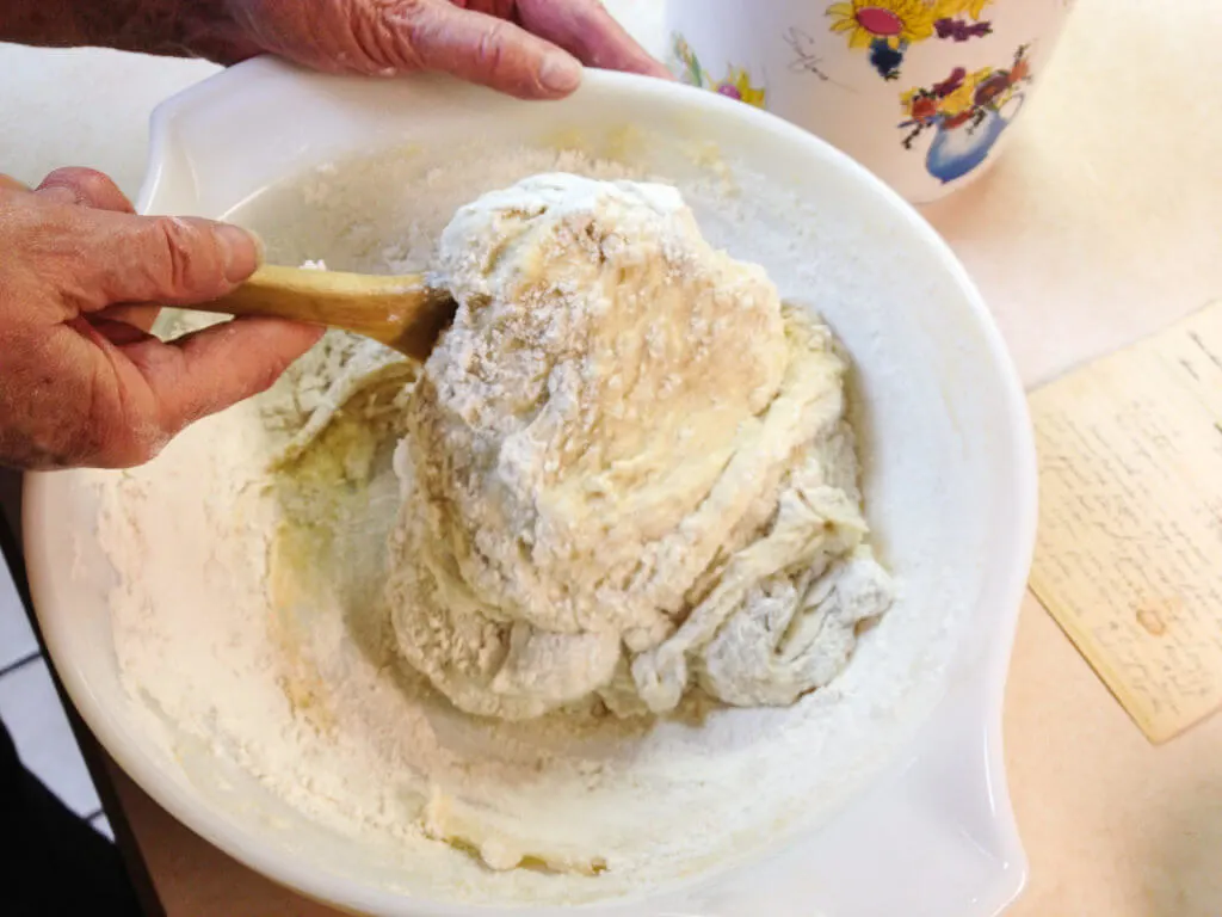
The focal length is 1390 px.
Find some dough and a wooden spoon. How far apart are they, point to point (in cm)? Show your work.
Dough: at (624, 467), depth ≈ 45.6 cm
Wooden spoon: at (345, 305), depth ≈ 42.6 cm
Offset in the image plane ≈ 9.9 cm
Depth offset = 45.6 - 42.6 = 3.0 cm
Distance = sqrt(offset in the image plane^2 + depth offset^2) = sqrt(9.9^2 + 3.0^2) = 10.3 cm
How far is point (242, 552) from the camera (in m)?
0.466
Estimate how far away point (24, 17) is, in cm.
50.1
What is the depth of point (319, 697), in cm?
45.4
